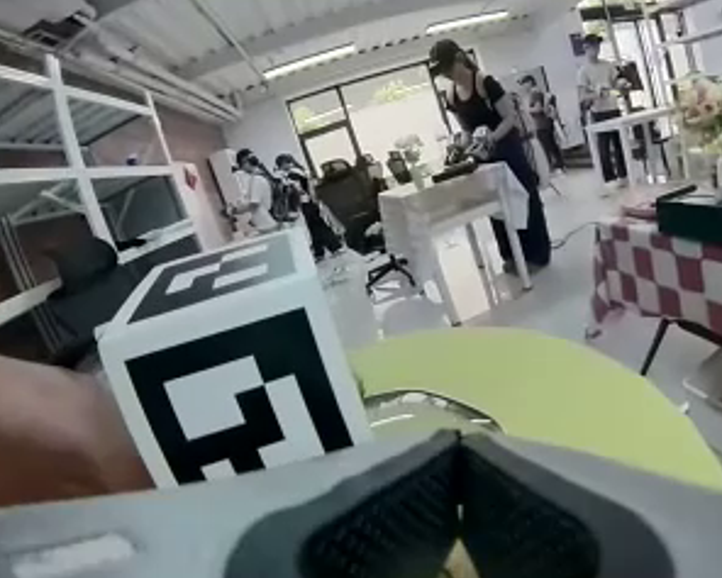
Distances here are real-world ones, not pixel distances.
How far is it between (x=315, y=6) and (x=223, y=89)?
1.747 metres

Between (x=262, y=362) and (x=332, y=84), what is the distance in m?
5.175

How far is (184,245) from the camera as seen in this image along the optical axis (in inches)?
92.19

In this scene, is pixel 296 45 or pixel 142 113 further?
pixel 296 45

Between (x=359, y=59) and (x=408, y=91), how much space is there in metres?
0.783

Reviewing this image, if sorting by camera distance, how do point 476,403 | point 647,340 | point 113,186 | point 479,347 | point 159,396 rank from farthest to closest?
point 113,186
point 647,340
point 479,347
point 476,403
point 159,396

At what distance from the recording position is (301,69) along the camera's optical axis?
450.2cm

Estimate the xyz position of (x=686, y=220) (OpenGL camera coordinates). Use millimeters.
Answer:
(621, 122, -529)

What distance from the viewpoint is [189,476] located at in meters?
0.102

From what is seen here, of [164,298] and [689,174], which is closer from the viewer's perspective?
[164,298]

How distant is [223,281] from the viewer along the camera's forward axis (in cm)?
11.4

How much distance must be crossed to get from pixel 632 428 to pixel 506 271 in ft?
7.702

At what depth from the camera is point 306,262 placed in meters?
0.115

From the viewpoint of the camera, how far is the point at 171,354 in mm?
98

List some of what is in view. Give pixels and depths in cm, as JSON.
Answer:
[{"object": "table", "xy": [535, 381], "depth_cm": 34.6}]

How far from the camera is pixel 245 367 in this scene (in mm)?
101

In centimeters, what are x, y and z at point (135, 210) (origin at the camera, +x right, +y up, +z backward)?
(-163.4, 51.5, -255.2)

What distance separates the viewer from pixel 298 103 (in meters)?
4.614
